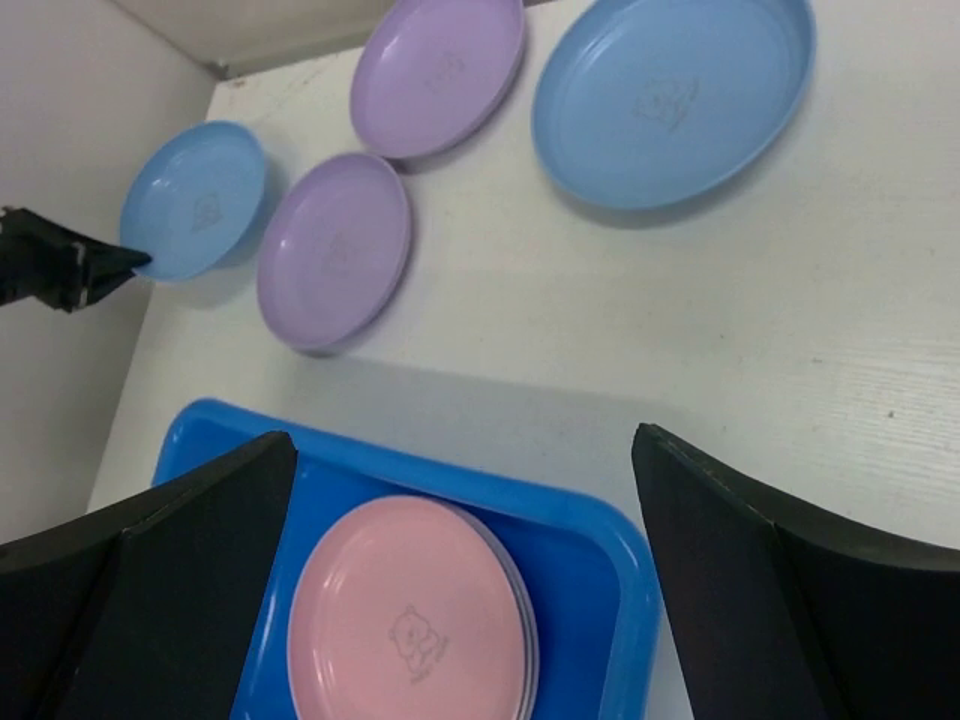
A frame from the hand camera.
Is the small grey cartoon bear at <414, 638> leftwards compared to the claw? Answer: yes
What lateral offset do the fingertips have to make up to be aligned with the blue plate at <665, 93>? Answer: right 141 millimetres
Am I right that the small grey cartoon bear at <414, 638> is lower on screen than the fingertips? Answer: yes
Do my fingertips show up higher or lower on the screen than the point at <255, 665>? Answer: higher
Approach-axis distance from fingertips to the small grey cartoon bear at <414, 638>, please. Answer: 39 millimetres
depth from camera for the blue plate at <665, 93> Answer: 432 millimetres
